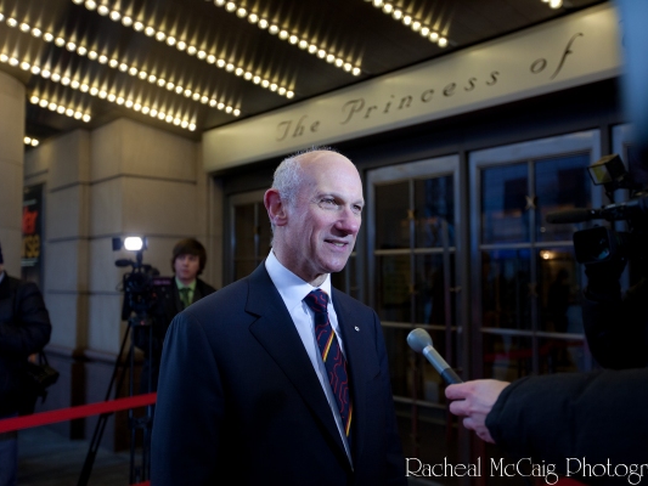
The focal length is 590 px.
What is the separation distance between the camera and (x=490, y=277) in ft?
13.0

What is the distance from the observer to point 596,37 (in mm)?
3102

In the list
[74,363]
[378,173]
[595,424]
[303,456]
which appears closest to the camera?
[595,424]

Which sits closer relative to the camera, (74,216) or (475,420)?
(475,420)

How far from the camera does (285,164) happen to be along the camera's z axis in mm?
1662

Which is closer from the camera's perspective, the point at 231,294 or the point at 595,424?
the point at 595,424

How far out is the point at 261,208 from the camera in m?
5.67

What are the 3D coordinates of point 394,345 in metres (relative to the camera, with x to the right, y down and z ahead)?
(0.55, 0.80, 4.59)

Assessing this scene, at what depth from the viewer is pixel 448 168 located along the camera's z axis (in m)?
4.16

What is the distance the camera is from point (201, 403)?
4.58 feet

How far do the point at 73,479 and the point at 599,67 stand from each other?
4.65 meters

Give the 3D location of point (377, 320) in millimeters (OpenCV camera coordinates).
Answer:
(174, 251, 1924)

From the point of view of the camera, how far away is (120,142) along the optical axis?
216 inches

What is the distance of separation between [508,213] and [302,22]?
181 centimetres

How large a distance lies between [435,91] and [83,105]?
3.18 m

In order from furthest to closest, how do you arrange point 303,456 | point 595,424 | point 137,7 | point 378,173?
point 378,173 > point 137,7 > point 303,456 > point 595,424

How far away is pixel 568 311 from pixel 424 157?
1.46m

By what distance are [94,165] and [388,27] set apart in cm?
355

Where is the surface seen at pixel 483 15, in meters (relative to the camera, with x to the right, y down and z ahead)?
(0.91, -1.31, 3.38)

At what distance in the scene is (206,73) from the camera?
4493mm

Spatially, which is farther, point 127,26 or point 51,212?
point 51,212

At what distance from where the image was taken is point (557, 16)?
10.8 feet

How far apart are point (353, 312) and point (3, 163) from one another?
395cm
